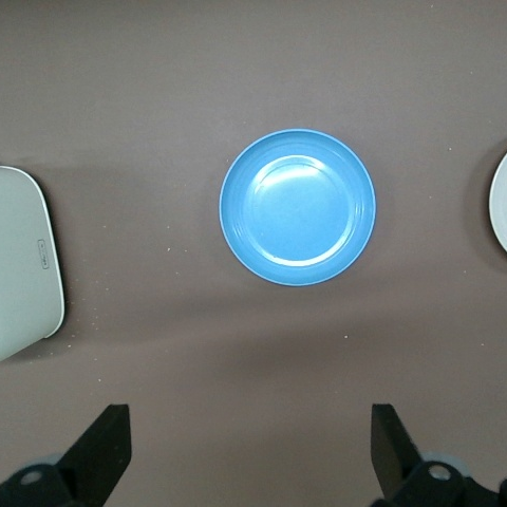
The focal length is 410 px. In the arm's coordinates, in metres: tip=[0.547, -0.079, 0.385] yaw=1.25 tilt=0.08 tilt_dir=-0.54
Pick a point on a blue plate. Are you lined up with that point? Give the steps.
Blue plate: pixel (297, 206)
Going straight down, the gripper lands at: (275, 256)
Gap right in the image ≈ 0.030 m
Gap up in the image ≈ 0.065 m
Image right, in the arm's axes = (cos(yaw), sin(yaw)) = (cos(1.25), sin(1.25)) = (0.315, 0.949)
Image up, in the arm's axes = (-sin(yaw), cos(yaw)) = (-0.949, 0.315)
Move = gap right * image right + gap up * image up = 0.030 * (0.315, 0.949) + 0.065 * (-0.949, 0.315) = (-0.052, 0.049) m
Goal = tip + move = (0.547, -0.079) + (-0.052, 0.049) = (0.495, -0.030) m
Distance to move = sqrt((-0.052)^2 + 0.049^2) = 0.071 m
Lined up (within 0.02 m)? 0.071 >= 0.02, so no
